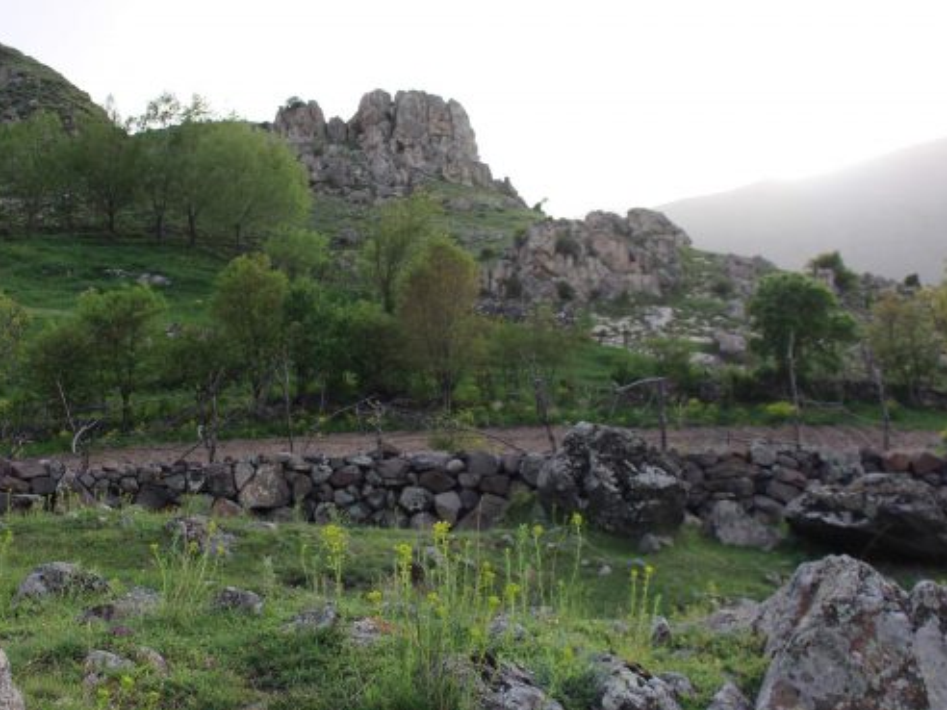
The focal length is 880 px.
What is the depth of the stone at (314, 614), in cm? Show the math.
Opposite edges: (289, 628), (338, 611)
Real size ≈ 35.3 cm
Size in the image = √((338 − 289)² + (628 − 611)²) = 52 px
Distance = focal length × real size ÷ size in the image = 880 × 35.3 ÷ 52 = 597.4 cm
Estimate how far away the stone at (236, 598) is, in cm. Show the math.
Opposite edges: (215, 597), (263, 605)
Real size ≈ 37.5 cm
Size in the image = √((263 − 215)² + (605 − 597)²) = 49 px
Distance = focal length × real size ÷ size in the image = 880 × 37.5 ÷ 49 = 673.5 cm
